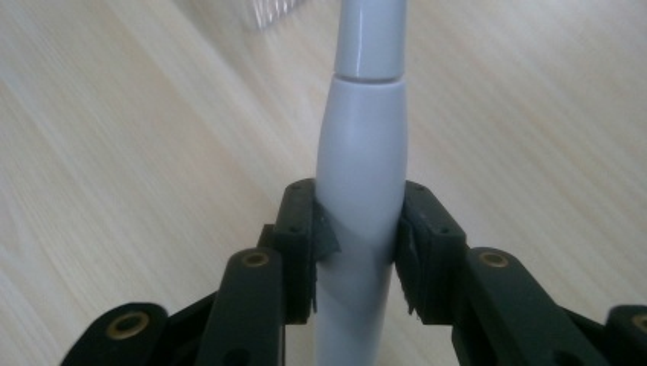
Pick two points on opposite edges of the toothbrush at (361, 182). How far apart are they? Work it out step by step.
Actual size: about 2.3 cm
Edge pixels: (315, 179), (404, 185)
Size in pixels = sqrt((404 - 315)^2 + (185 - 179)^2) = 89 px
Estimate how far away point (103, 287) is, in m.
0.195
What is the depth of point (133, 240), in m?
0.201
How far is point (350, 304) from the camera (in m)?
0.095
